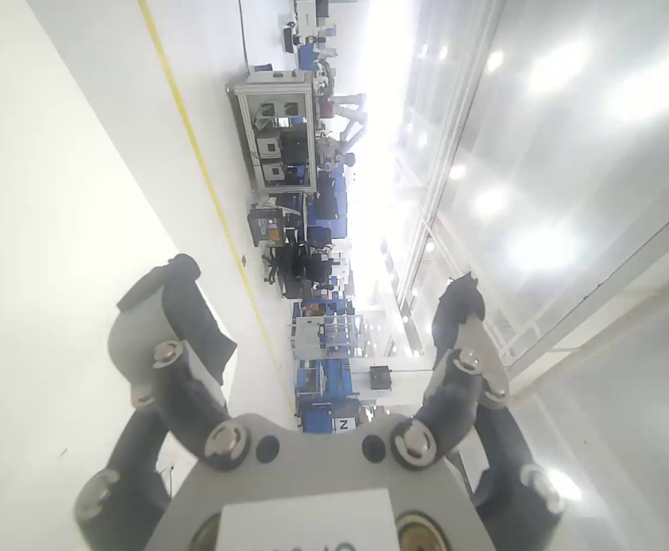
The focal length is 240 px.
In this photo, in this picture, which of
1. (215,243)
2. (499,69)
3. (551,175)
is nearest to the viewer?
(215,243)

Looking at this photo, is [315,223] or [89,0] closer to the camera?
[89,0]

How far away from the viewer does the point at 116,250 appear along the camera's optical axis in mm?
389

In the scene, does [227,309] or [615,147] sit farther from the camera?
[615,147]

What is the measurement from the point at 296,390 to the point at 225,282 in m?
4.582

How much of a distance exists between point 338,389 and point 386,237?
4.213 meters

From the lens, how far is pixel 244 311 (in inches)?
116.28

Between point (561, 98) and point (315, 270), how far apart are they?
172.19 inches

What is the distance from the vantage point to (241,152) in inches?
118.08

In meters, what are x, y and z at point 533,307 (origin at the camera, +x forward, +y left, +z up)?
(4.592, -3.593, -0.587)

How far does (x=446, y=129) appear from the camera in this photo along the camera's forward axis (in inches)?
209.80

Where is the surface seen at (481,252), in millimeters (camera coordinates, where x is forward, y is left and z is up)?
(5396, -3142, 492)

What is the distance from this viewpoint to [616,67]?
2.977m

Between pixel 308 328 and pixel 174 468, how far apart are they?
229.97 inches

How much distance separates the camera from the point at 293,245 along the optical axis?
4084 millimetres

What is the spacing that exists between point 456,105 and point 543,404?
6.025m

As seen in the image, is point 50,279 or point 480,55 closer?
point 50,279

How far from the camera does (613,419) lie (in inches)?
147.11

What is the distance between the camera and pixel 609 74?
119.95 inches

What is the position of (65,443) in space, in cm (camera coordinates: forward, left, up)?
(30.6, 34.4, -21.4)

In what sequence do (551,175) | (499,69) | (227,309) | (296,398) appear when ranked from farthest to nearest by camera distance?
(296,398) > (499,69) > (551,175) > (227,309)

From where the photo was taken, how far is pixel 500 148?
4.575m

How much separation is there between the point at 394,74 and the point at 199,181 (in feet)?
16.159
